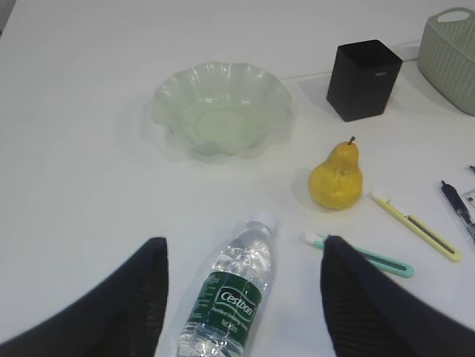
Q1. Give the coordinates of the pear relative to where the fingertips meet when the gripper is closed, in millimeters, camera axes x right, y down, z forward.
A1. (118, -11, 332)

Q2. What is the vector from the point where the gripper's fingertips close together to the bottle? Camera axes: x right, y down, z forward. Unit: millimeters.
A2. (-4, 86, 240)

